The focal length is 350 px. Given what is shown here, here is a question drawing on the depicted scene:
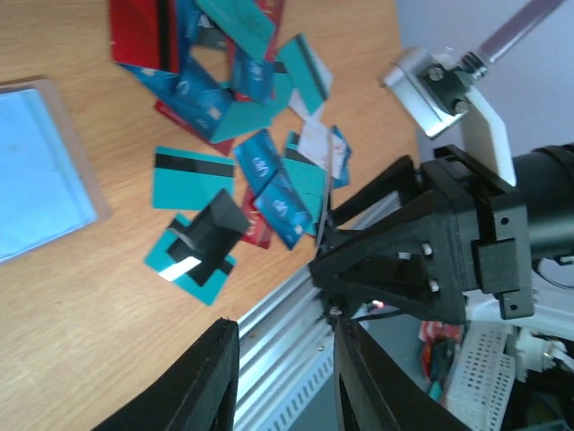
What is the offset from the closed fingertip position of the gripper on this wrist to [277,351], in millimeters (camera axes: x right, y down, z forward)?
(-8, 128, 313)

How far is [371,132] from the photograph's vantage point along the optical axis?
535mm

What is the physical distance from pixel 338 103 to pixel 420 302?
0.356 metres

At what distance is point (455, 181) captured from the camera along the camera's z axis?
0.555ft

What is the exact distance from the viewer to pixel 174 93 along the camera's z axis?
302 mm

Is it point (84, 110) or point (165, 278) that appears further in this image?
point (165, 278)

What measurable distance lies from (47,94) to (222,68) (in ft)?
0.509

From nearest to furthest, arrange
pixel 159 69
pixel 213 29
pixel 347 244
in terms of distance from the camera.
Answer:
1. pixel 347 244
2. pixel 159 69
3. pixel 213 29

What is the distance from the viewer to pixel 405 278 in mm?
188

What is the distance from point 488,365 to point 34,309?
88.8 centimetres

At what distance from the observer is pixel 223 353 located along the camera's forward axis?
7.8 centimetres

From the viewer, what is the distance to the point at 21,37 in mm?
228

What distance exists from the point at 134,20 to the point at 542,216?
306 mm

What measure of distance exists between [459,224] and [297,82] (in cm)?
31.1

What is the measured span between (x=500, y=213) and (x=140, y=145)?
25.7 cm

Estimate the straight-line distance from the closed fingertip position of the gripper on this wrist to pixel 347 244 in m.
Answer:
0.092

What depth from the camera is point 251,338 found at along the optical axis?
0.384 metres

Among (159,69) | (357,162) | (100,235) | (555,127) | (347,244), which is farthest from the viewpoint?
(555,127)

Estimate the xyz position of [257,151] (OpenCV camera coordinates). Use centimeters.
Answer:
(-2.8, -6.5, 37.4)

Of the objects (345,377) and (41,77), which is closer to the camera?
(345,377)

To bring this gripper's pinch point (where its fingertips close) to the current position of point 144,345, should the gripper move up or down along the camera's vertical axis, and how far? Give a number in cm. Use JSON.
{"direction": "down", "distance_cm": 7.9}

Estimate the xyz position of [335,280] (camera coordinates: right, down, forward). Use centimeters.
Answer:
(2.8, 3.6, 18.9)

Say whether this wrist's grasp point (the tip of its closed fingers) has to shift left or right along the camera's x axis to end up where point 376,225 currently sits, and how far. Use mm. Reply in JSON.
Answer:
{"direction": "right", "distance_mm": 45}

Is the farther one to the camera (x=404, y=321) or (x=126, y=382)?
(x=404, y=321)

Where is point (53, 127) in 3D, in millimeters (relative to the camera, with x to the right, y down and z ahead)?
(-155, -57, 234)

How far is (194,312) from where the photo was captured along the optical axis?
33.0cm

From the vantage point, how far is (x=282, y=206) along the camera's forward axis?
0.399 meters
